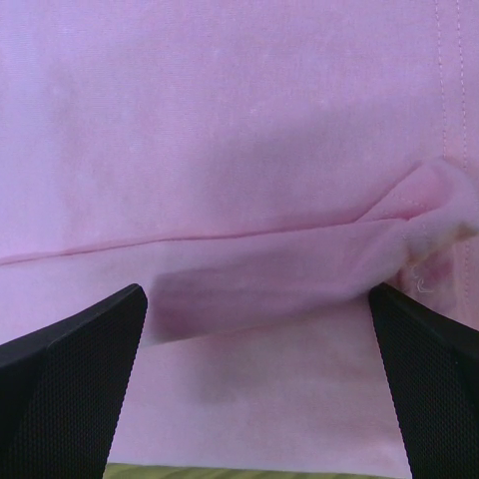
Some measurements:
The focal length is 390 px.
### fingers to the pink cloth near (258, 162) how far
Use mm.
About 50mm

